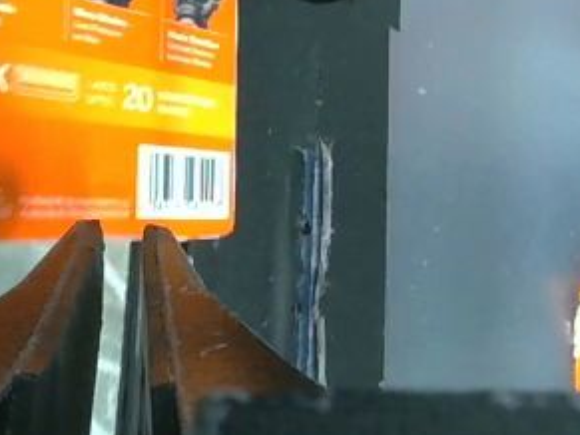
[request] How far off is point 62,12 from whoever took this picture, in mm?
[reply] 171 mm
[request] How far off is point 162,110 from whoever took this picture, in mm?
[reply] 198 mm
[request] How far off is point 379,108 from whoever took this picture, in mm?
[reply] 329 mm
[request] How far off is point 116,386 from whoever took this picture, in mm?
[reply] 221 mm
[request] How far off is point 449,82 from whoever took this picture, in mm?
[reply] 385 mm
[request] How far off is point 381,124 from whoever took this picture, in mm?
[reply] 329 mm
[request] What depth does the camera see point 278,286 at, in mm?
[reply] 276 mm
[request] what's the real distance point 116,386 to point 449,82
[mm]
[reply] 234 mm
